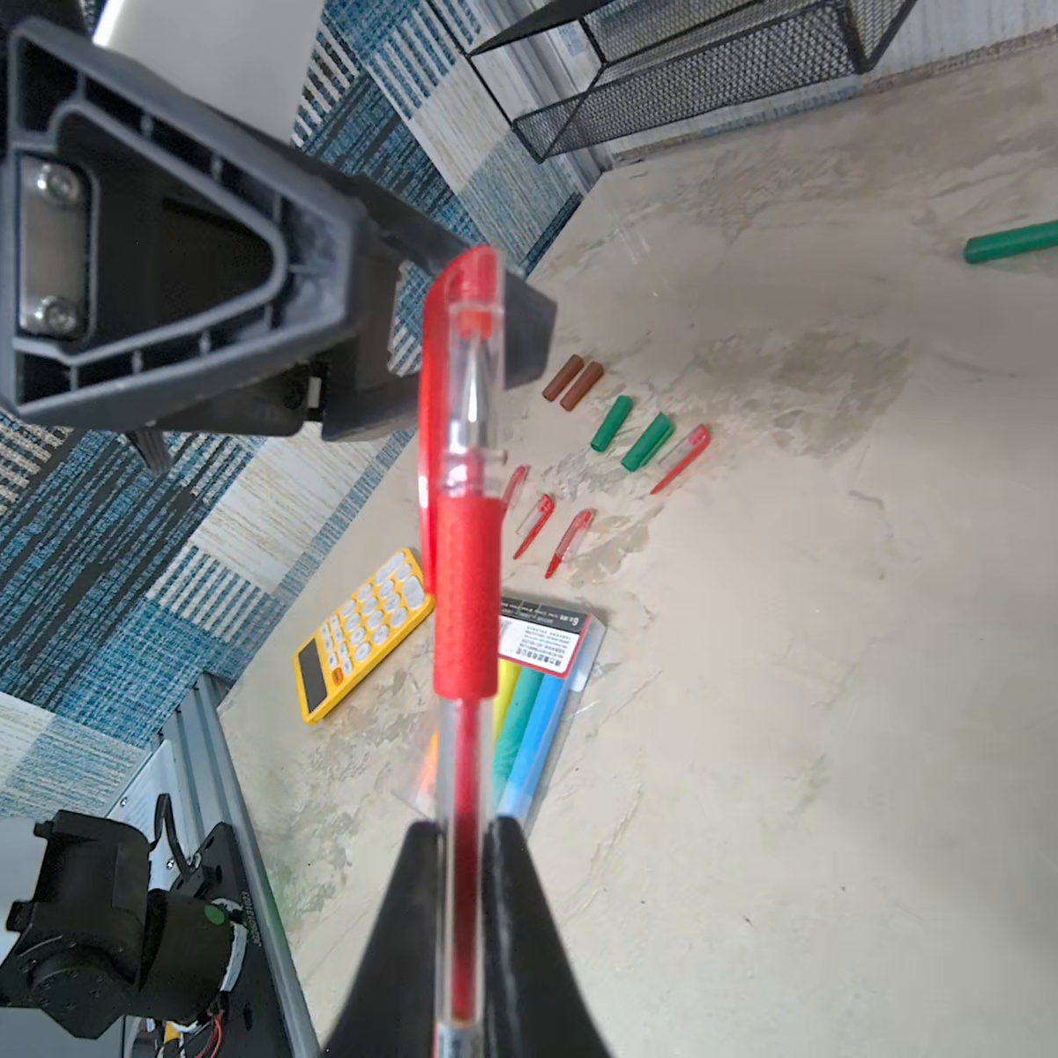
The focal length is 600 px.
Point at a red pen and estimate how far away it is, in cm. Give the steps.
Location: (586, 516)
Edge pixels: (544, 577), (589, 509)
Apparent span = sqrt((589 - 544)^2 + (577 - 509)^2) = 82 px
Real span ≈ 5.3 cm
Distance from the camera = focal length * real span / apparent span = 600 * 5.3 / 82 = 38.8 cm
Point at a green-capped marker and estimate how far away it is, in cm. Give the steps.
Location: (622, 406)
Edge pixels: (595, 451), (629, 396)
Apparent span = sqrt((629 - 595)^2 + (451 - 396)^2) = 65 px
Real span ≈ 4.6 cm
Distance from the camera = focal length * real span / apparent span = 600 * 4.6 / 65 = 42.5 cm
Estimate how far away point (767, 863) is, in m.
0.242
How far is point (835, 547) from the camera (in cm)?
29.1
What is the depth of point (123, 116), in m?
0.098
